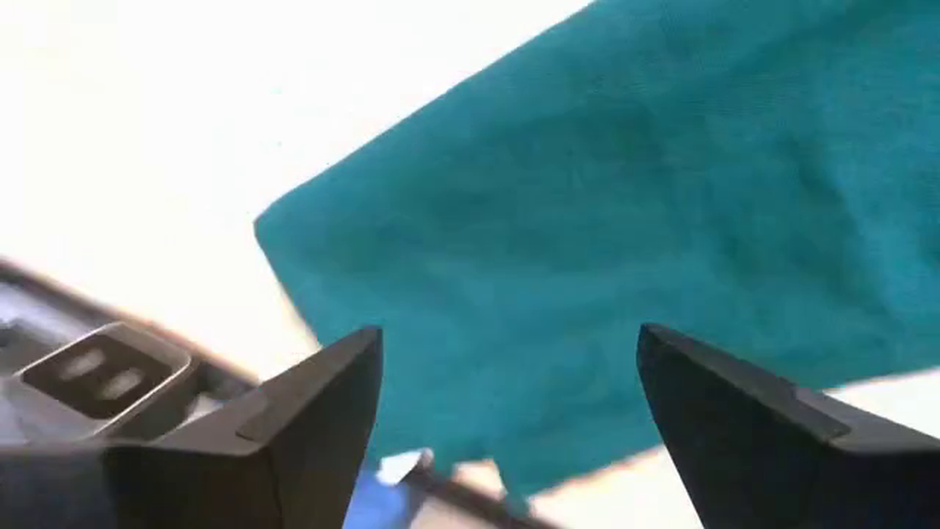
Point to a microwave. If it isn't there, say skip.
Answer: skip
